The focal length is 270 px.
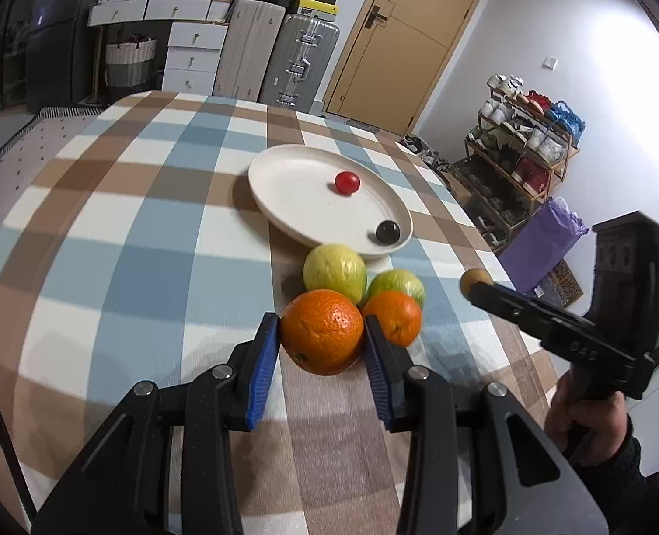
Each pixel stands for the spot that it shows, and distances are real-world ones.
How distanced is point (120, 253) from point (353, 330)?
19.2 centimetres

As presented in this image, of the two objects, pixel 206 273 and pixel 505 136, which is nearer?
pixel 206 273

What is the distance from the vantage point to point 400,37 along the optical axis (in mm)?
1587

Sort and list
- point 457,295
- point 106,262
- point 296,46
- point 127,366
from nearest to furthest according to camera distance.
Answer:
point 127,366 < point 106,262 < point 457,295 < point 296,46

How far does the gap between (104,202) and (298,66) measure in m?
1.583

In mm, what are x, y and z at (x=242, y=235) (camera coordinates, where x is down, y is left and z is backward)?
(-28, 79, -235)

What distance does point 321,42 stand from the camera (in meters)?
1.176

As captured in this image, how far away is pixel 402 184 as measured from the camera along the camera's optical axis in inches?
17.66

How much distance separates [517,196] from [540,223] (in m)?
0.360

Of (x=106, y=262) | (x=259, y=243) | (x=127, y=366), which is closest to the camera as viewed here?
(x=127, y=366)

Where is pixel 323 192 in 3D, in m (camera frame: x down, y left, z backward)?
(-0.092, 0.007, -0.323)

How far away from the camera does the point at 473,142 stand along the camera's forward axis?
144.4 centimetres

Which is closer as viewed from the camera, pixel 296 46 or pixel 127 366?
pixel 127 366

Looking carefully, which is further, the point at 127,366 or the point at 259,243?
the point at 259,243

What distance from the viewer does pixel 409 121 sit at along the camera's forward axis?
2.319 m

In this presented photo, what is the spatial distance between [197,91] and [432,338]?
179.4 centimetres

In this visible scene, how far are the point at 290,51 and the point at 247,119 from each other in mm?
1274

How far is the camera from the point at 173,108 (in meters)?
0.359

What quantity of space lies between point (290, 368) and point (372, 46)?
2413 millimetres

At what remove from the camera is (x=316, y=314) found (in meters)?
0.109

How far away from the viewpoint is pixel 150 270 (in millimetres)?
175

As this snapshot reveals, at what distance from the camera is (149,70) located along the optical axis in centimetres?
106.6

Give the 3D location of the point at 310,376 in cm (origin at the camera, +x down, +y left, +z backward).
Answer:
(7.6, 1.3, -17.6)
